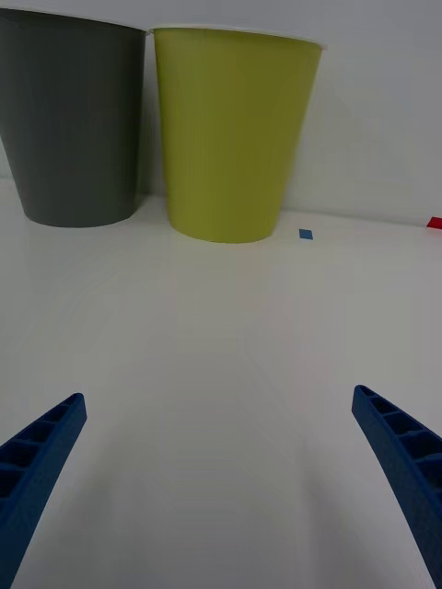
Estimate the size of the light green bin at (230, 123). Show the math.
True size ≈ 22.8 cm
Edge pixels: (217, 241), (239, 30)
Size in the image = √((239 − 217)² + (241 − 30)²) = 212 px
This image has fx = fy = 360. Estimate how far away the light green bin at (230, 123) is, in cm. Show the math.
Distance from the camera = focal length × true size ÷ size in the image = 360 × 22.8 ÷ 212 = 38.7 cm
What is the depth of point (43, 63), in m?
0.36
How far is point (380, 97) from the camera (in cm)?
52.3
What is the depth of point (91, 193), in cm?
46.0
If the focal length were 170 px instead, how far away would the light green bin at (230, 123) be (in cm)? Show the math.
Distance from the camera = focal length × true size ÷ size in the image = 170 × 22.8 ÷ 212 = 18.3 cm
